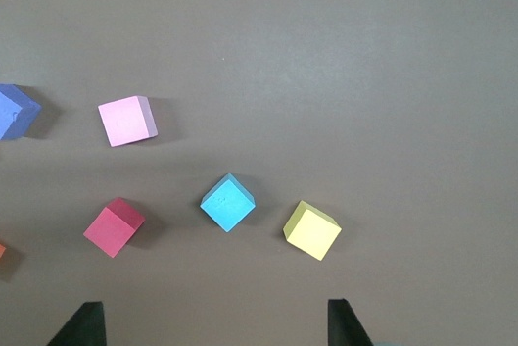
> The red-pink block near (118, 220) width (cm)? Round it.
8 centimetres
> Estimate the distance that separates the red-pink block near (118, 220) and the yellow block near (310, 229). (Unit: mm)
291 millimetres
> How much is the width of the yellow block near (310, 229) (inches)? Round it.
3 inches
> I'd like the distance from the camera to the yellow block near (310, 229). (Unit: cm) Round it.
58 centimetres
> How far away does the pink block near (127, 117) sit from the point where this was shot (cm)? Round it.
55 centimetres
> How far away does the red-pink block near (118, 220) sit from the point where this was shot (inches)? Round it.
23 inches
